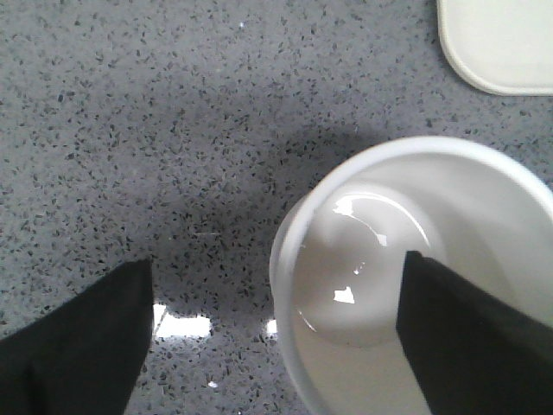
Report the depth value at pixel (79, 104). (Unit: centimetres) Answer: It's about 20.2 centimetres away.
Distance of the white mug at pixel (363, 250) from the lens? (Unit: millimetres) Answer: It's about 208 millimetres away.
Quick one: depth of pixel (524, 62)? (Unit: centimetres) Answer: Around 22.1 centimetres.
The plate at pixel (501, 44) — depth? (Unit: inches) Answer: 8.7 inches from the camera.
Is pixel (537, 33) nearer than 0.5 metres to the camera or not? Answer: yep
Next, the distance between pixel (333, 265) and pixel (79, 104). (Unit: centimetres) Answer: Just about 14.2 centimetres.
